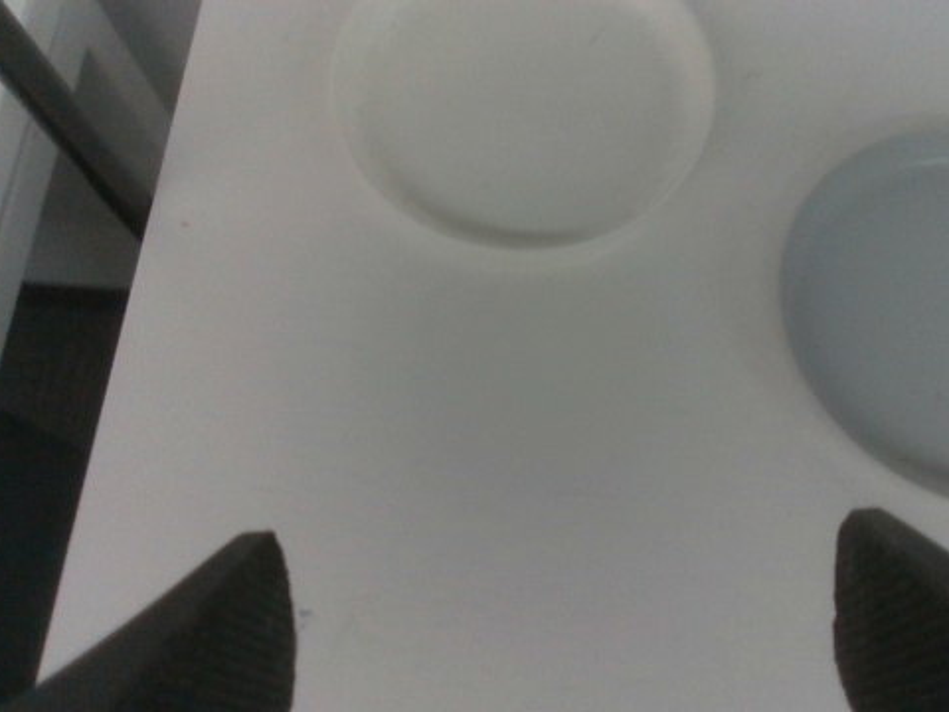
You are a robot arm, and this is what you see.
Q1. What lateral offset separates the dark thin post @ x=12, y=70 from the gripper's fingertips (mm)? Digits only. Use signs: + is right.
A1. -208

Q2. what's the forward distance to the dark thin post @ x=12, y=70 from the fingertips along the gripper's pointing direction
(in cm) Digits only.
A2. 26.9

